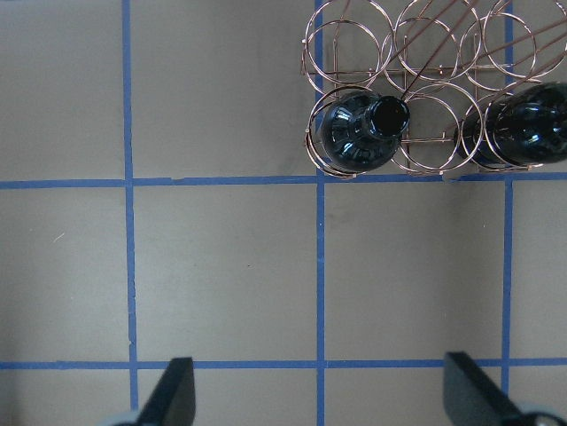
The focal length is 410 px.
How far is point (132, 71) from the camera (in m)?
0.516
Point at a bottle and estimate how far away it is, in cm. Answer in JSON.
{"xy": [365, 123], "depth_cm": 27.9}
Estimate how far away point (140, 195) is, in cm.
52.4
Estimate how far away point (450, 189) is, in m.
0.518
